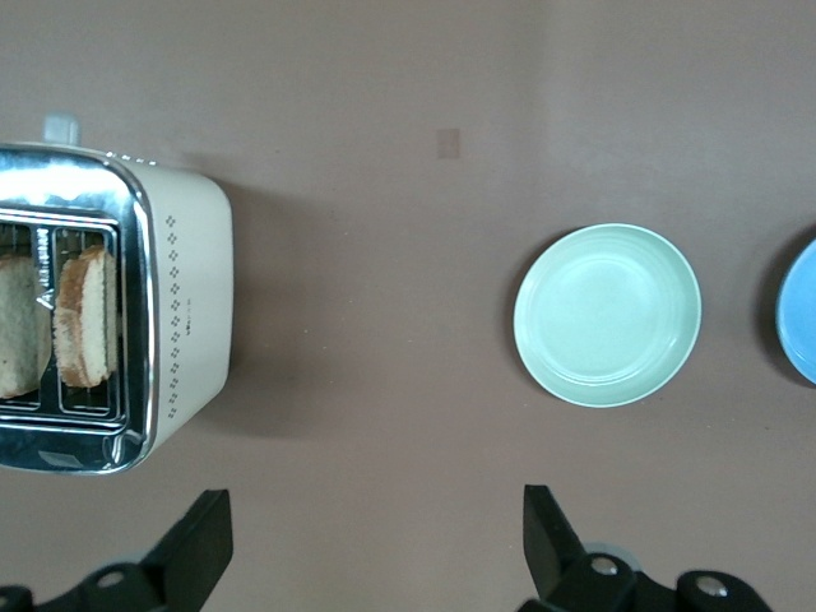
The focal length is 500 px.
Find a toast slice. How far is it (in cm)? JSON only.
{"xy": [86, 343], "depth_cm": 32.9}
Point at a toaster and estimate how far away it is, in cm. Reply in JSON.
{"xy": [72, 200], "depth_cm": 34.1}
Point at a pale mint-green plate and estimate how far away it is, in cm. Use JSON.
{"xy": [607, 315], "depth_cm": 53.8}
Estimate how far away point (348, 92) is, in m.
0.502
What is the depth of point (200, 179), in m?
0.472
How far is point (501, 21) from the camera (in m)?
0.490
